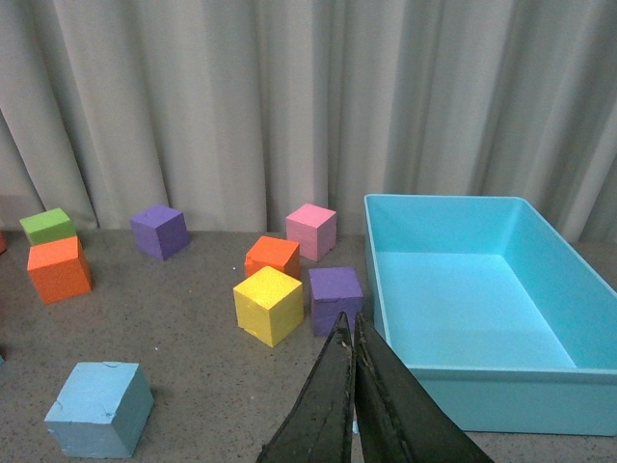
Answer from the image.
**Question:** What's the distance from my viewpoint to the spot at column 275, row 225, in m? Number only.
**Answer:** 0.720

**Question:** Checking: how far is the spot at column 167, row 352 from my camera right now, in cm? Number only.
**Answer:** 44.8

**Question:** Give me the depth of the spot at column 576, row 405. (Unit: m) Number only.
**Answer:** 0.327

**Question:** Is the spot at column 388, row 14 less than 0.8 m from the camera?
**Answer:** Yes.

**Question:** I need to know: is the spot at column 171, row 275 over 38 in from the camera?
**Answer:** No.

